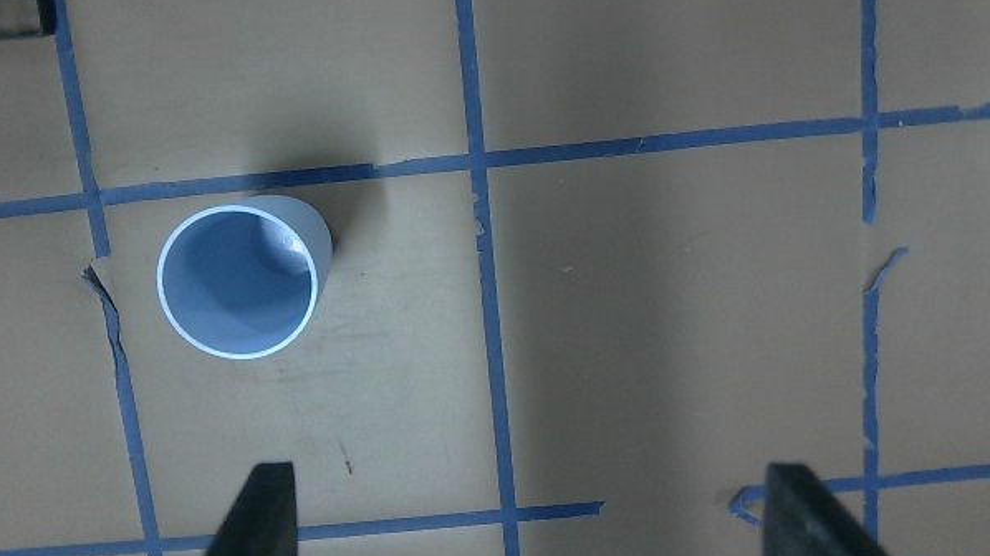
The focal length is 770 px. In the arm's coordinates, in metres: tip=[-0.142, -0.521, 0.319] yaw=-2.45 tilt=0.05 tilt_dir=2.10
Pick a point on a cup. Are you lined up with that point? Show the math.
Cup: pixel (240, 277)
Going straight down, the gripper lands at: (489, 217)
Gap right in the image ≈ -0.150 m
Gap up in the image ≈ -0.031 m
Image right, in the arm's axes = (cos(yaw), sin(yaw)) = (cos(-2.45), sin(-2.45)) = (-0.770, -0.638)
Image up, in the arm's axes = (-sin(yaw), cos(yaw)) = (0.638, -0.770)
Move = gap right * image right + gap up * image up = -0.150 * (-0.770, -0.638) + (-0.031) * (0.638, -0.770) = (0.096, 0.120) m
Target = tip + move = (-0.142, -0.521) + (0.096, 0.120) = (-0.046, -0.401) m
Length of the move = sqrt(0.096^2 + 0.120^2) = 0.154 m
Lined up (within 0.02 m)? 0.154 >= 0.02, so no
